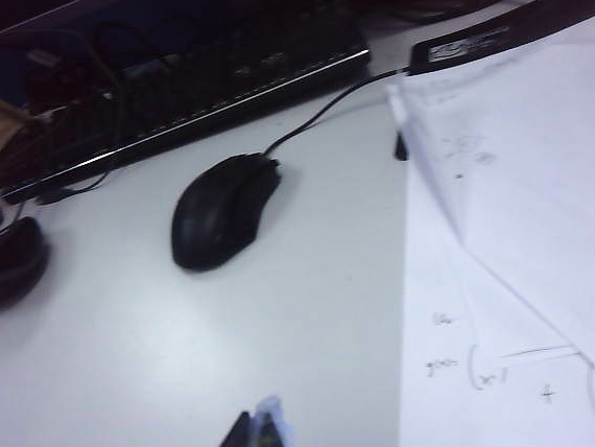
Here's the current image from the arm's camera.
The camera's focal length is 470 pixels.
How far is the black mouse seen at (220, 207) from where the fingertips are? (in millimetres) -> 249 mm
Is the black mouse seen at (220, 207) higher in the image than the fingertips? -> yes
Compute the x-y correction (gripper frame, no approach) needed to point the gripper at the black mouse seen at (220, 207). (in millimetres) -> left by 51 mm / down by 76 mm
